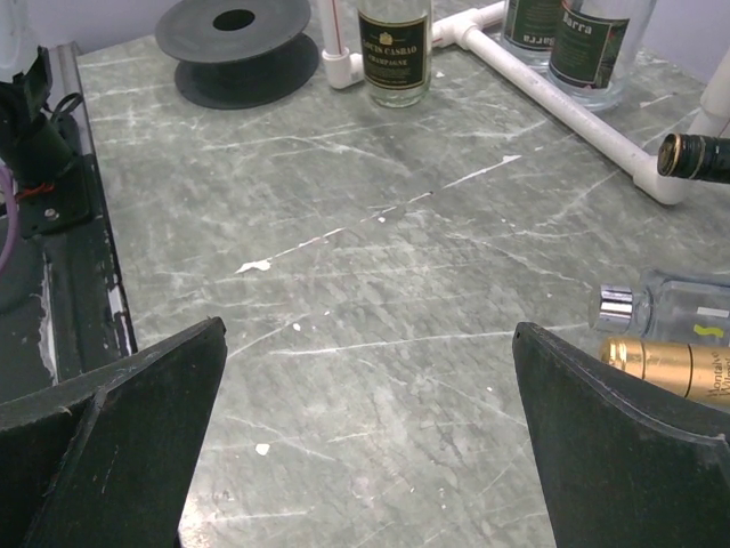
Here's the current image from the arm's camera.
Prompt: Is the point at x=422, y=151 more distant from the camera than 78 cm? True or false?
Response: False

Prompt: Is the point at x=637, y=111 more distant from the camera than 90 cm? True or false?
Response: False

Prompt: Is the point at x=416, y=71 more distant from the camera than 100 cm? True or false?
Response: False

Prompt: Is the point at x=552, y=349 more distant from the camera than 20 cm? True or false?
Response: False

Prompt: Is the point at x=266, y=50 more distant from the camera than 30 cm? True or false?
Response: True

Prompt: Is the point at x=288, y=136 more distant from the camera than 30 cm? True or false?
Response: True

